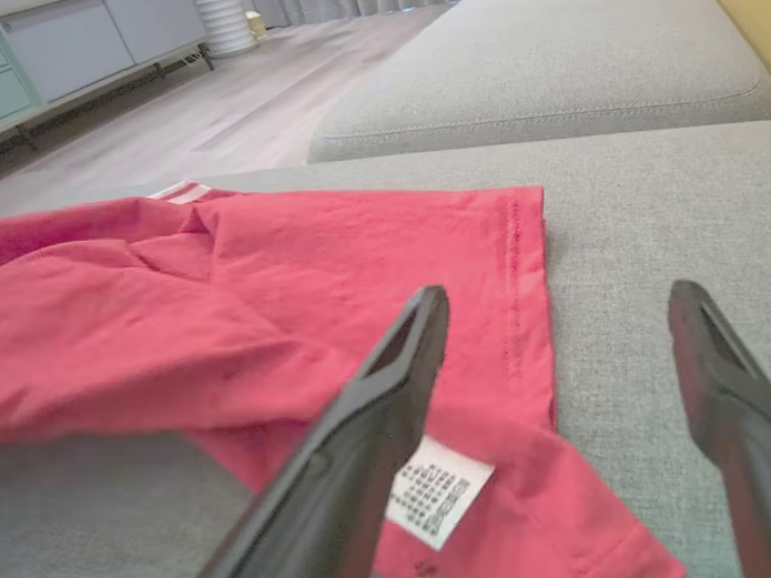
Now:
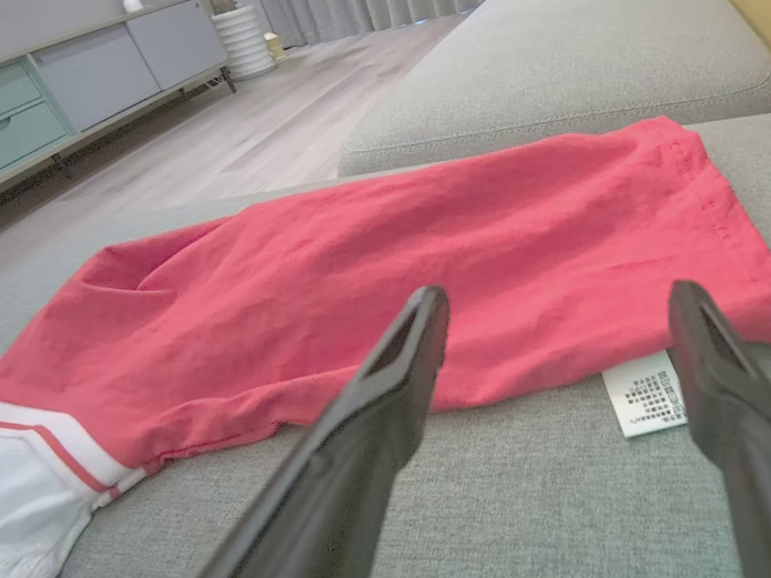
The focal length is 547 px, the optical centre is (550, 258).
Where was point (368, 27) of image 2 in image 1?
[355, 11]
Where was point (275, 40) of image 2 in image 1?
[257, 19]
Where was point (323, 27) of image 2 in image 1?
[308, 8]
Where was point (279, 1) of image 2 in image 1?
out of view
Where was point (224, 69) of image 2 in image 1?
[202, 46]
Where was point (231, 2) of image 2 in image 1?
out of view
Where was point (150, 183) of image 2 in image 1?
[117, 159]
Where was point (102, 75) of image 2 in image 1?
[73, 45]
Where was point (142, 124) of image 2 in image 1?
[113, 98]
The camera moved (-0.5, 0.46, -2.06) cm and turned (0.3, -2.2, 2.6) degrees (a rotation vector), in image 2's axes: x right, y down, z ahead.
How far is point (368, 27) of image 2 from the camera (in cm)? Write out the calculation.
In image 1: (355, 11)
Lens distortion: small
Corrected for the turn = (355, 11) rotated by (-0.3, 2.2, -2.6) degrees = (368, 26)
Parallax in y = 26 − 27 = -1 px, too small to triangulate
Depth ≈ 377.7 cm
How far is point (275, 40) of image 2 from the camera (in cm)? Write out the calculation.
In image 1: (257, 19)
Lens distortion: small
Corrected for the turn = (257, 19) rotated by (-0.3, 2.2, -2.6) degrees = (274, 40)
Parallax in x = 274 − 275 = -1 px, too small to triangulate
Depth ≈ 347.0 cm
